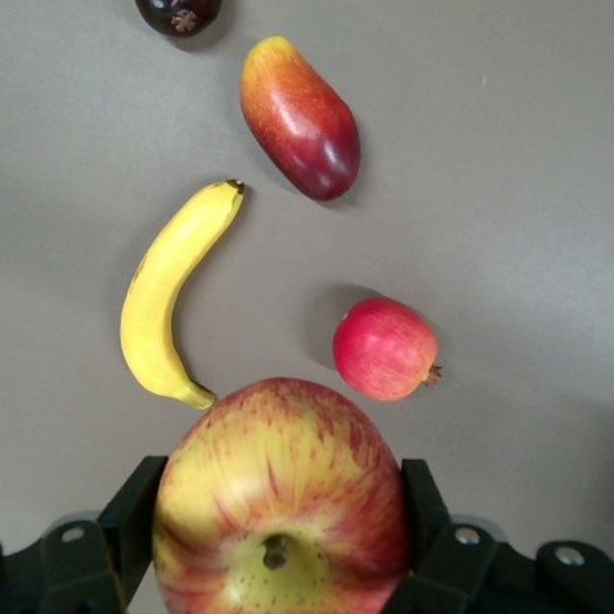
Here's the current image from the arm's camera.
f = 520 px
In this photo, with respect to the banana, does the apple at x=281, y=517 appear left or right?
[1] left
[2] right
2
Would the small dark fruit at x=177, y=5 have to shift to the right or to the left to be centred horizontally in the shot?
[1] left
[2] right
2
Which direction, right or left, would a robot push the pinkish-red round fruit at x=384, y=344 to get it to the small dark fruit at x=177, y=5?
[1] left
[2] right
1
With the banana as the destination, does the apple travel closer to the camera or farther from the camera?
[1] farther
[2] closer
1
Does the pinkish-red round fruit at x=384, y=344 measure under 3 cm across?
[1] No
[2] Yes
1
Tell me whether the apple has to head closer to the camera or farther from the camera to reach the small dark fruit at x=177, y=5.
[1] farther
[2] closer
1
